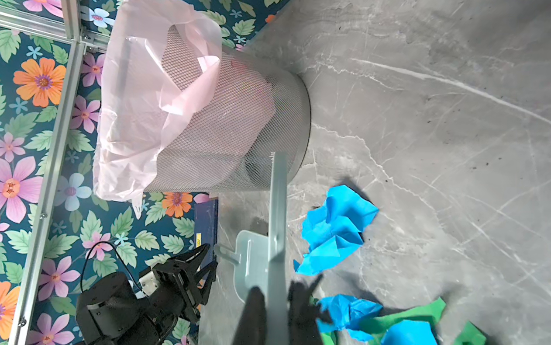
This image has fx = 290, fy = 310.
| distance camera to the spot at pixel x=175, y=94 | 0.321 metres |
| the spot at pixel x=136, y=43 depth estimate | 0.302 metres |
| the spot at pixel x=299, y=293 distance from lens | 0.091 metres |
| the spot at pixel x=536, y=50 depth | 0.228 metres |
